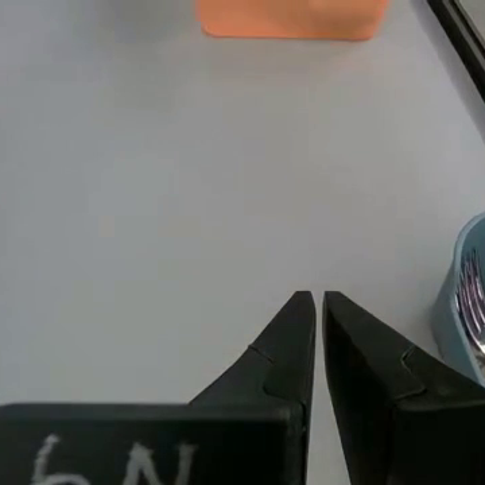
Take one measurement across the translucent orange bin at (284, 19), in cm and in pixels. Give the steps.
Actual span ≈ 17.0 cm
Edge pixels: (200, 20), (381, 20)
Span in pixels = 381 - 200 = 181 px
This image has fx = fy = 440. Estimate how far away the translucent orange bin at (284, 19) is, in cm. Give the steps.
Depth = focal length * actual span / span in pixels = 440 * 17.0 / 181 = 41.3 cm
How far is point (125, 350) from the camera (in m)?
0.252
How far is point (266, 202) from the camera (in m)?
0.313
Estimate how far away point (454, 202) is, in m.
0.327
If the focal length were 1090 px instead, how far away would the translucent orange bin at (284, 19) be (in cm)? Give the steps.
Depth = focal length * actual span / span in pixels = 1090 * 17.0 / 181 = 102.4 cm
